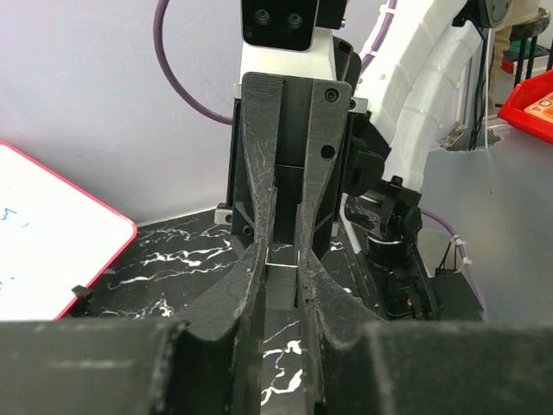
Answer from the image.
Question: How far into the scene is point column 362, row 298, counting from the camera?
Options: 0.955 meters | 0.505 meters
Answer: 0.505 meters

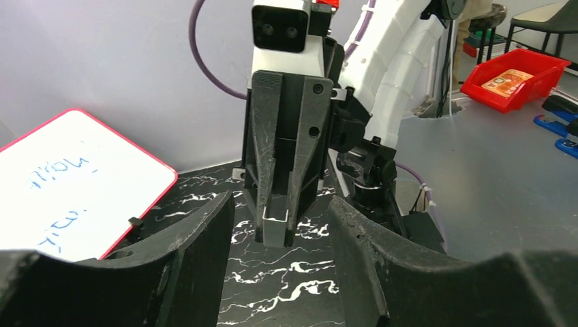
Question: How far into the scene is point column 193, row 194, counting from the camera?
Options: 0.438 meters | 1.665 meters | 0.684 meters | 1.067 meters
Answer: 0.684 meters

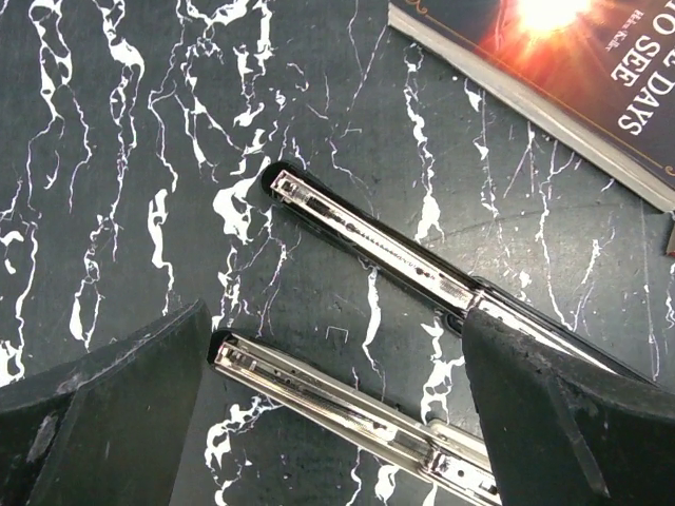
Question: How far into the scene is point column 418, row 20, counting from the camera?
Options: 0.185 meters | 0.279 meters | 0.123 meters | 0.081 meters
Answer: 0.279 meters

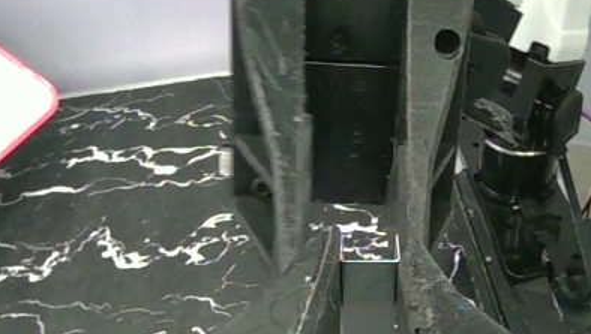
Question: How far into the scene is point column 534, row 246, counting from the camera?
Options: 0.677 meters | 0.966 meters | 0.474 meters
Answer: 0.474 meters

